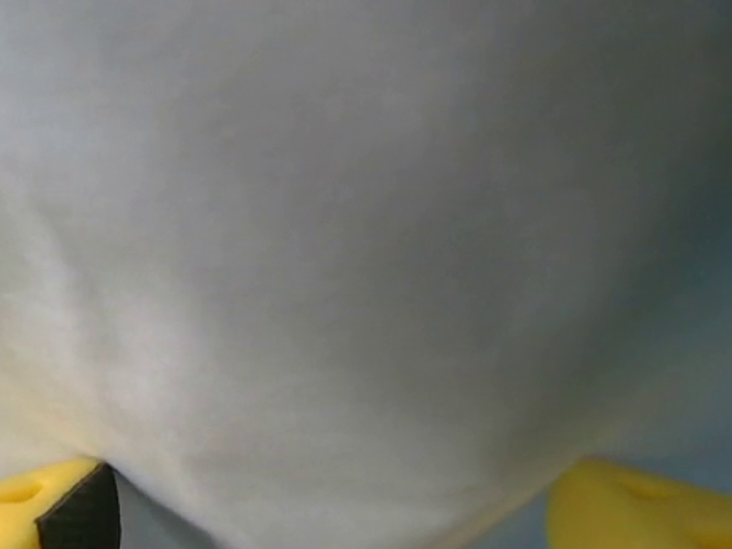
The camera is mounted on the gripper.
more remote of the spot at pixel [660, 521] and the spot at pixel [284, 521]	spot at pixel [284, 521]
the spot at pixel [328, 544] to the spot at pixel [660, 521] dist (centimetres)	4
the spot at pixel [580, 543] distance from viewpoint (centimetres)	9
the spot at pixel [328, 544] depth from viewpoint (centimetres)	10
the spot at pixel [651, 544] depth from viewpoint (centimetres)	7
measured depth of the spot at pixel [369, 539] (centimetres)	10
